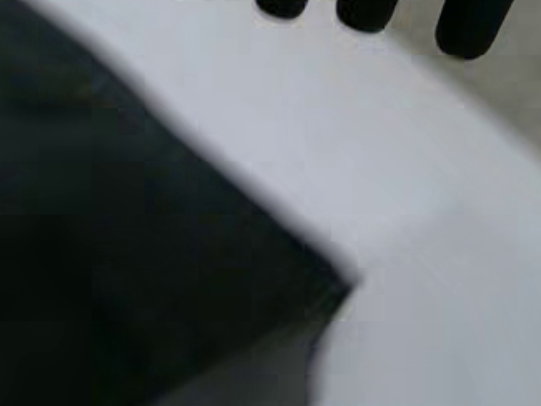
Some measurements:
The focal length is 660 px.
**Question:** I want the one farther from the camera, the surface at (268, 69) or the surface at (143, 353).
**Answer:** the surface at (268, 69)

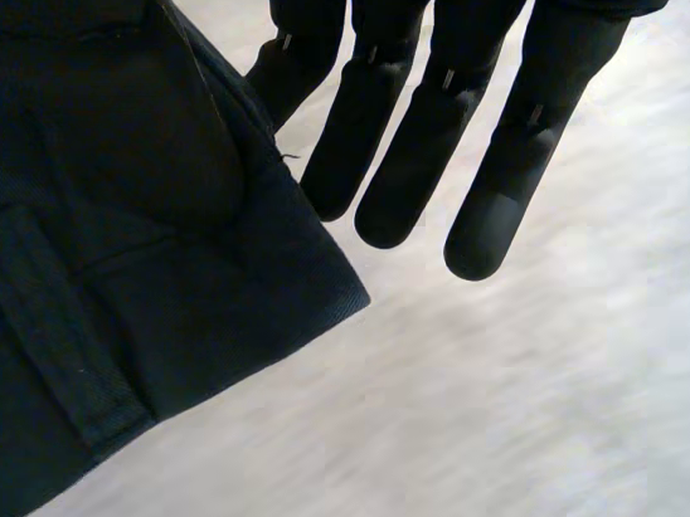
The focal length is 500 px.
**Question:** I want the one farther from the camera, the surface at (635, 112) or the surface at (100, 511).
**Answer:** the surface at (635, 112)

